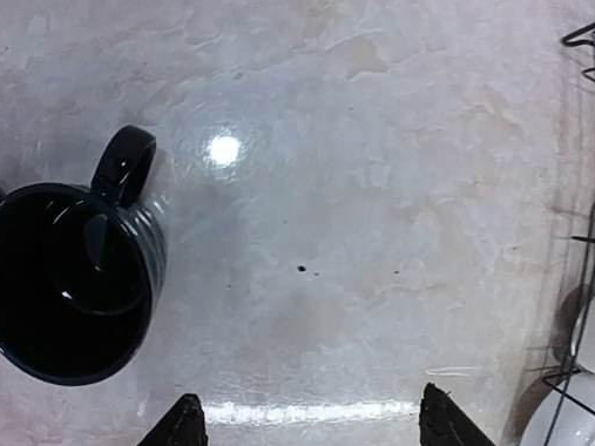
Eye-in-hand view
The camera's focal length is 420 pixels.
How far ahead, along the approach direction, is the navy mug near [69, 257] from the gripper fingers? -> 12.4cm.
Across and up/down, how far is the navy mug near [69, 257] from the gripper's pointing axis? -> Left: 14.4cm, then down: 3.8cm.
